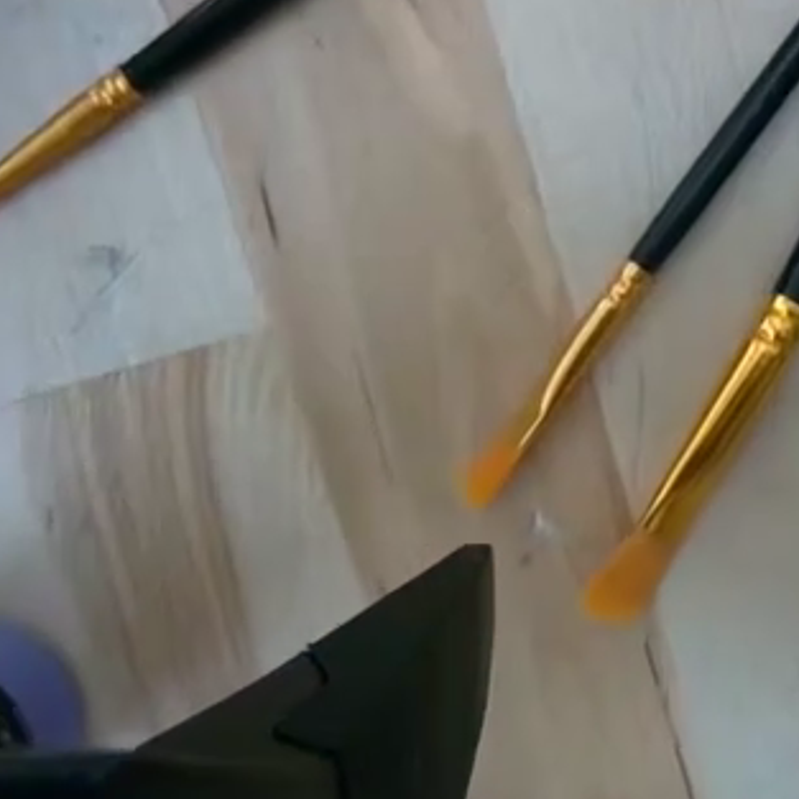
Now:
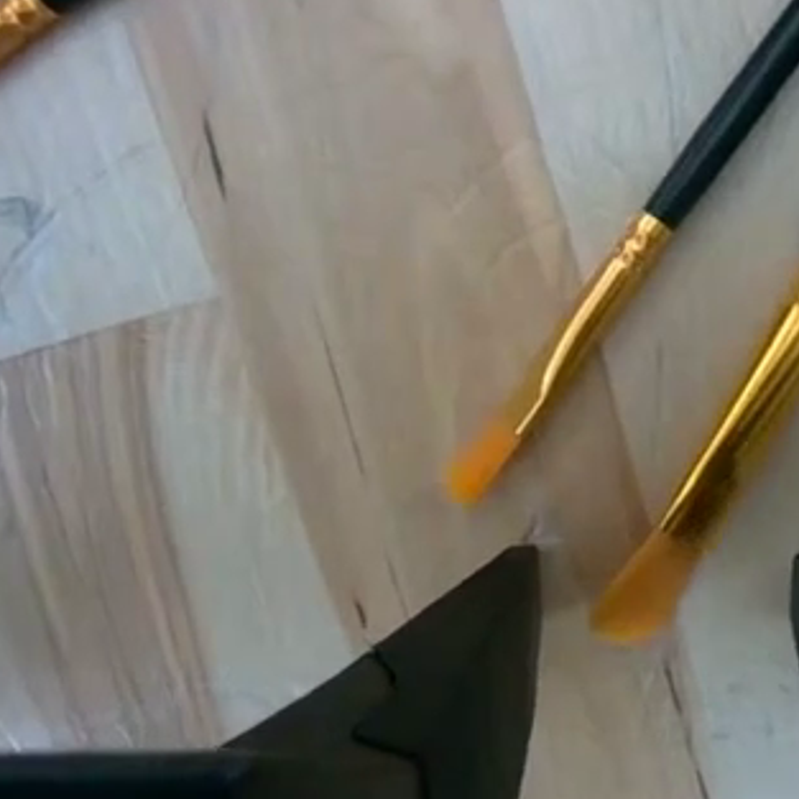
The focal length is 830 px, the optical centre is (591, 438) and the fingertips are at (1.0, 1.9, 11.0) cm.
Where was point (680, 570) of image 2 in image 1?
[659, 562]
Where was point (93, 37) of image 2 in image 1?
[171, 113]
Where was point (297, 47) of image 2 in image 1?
[339, 121]
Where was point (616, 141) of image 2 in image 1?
[605, 198]
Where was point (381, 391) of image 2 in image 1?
[404, 410]
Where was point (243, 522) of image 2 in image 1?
[286, 519]
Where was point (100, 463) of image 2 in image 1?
[165, 468]
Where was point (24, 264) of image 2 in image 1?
[107, 300]
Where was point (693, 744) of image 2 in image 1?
[670, 713]
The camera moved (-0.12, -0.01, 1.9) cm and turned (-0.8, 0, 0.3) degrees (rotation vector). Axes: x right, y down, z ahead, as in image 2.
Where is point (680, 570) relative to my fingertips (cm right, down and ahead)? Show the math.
Same point in image 1: (659, 562)
Lens distortion: small
Without the rotation = (659, 562) rotated by (0.8, 0, -0.3) degrees = (659, 550)
Parallax in x = 659 - 680 = -21 px
Pixels from centre = 659 - 591 = 68 px
Depth = (focal length * move right - pixels from centre * move ahead) / parallax = (830 * (-0.12) - 68 * 1.9) / (-21) = (-99.6 - 129.2) / (-21) = -228.8 / (-21) = 10.9 cm
Right of the camera = (x - centre x) * depth / focal length = (680 - 591) * 10.9 / 830 = 1.2 cm
Down from the camera = (y - centre y) * depth / focal length = (570 - 438) * 10.9 / 830 = 1.7 cm
Offset = (right, down, depth) - fingertips = (1.2, 1.7, 10.9) - (1.0, 1.9, 11.0) = (0.2, -0.2, -0.1) cm
Between the fingers? yes
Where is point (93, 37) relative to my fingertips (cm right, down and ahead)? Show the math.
Same point in image 1: (171, 113)
Lens distortion: small
Without the rotation = (171, 113) rotated by (0.8, 0, -0.3) degrees = (167, 102)
Parallax in x = 167 - 93 = 74 px
Pixels from centre = 167 - 591 = -424 px
Depth = (focal length * move right - pixels from centre * move ahead) / parallax = (830 * (-0.12) - (-424) * 1.9) / 74 = (-99.6 - (-805.6)) / 74 = 706 / 74 = 9.5 cm
Right of the camera = (x - centre x) * depth / focal length = (93 - 591) * 9.5 / 830 = -5.7 cm
Down from the camera = (y - centre y) * depth / focal length = (37 - 438) * 9.5 / 830 = -4.6 cm
Offset = (right, down, depth) - fingertips = (-5.7, -4.6, 9.5) - (1.0, 1.9, 11.0) = (-6.7, -6.5, -1.5) cm
Between the fingers? no
